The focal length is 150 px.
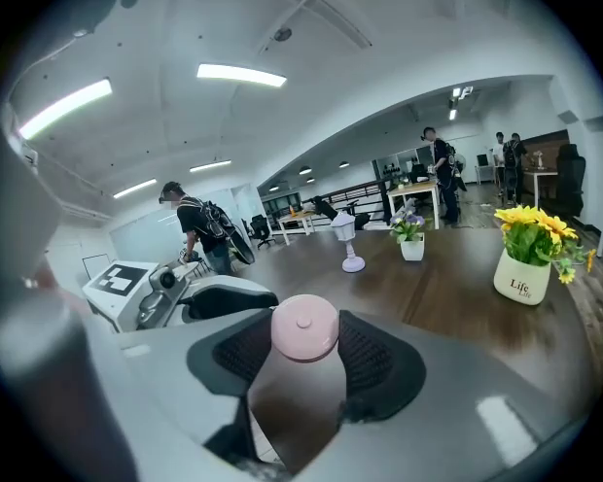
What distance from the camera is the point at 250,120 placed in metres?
2.915

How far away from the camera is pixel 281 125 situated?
314.5 centimetres

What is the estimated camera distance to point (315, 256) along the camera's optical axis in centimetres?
67.9

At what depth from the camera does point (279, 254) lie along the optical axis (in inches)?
34.92

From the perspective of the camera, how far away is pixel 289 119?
290.1cm

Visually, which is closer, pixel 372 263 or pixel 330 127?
pixel 372 263

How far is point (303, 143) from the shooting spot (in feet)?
10.181

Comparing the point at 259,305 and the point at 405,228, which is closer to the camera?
the point at 259,305

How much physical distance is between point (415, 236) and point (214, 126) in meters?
4.294

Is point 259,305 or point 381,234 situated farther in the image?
point 381,234

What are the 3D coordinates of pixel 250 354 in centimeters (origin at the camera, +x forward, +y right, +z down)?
(7.1, -3.0, 6.6)

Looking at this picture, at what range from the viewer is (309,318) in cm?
9.4

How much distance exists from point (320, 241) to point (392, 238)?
41.3 cm

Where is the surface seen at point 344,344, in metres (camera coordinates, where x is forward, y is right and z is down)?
(0.081, 0.027, 0.067)

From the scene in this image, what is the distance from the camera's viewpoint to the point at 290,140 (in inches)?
129.24

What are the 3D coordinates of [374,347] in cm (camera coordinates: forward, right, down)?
(5.6, 3.4, 5.0)

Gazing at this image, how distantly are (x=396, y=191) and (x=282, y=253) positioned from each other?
2.273 m

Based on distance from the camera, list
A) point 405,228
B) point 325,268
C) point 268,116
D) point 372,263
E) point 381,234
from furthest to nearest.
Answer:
point 268,116 > point 381,234 > point 325,268 > point 372,263 > point 405,228

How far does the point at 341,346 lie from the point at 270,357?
242mm

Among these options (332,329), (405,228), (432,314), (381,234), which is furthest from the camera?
(381,234)

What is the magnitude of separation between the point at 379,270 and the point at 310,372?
1.084ft

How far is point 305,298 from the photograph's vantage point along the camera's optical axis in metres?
0.101

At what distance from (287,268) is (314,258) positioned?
5.10 inches
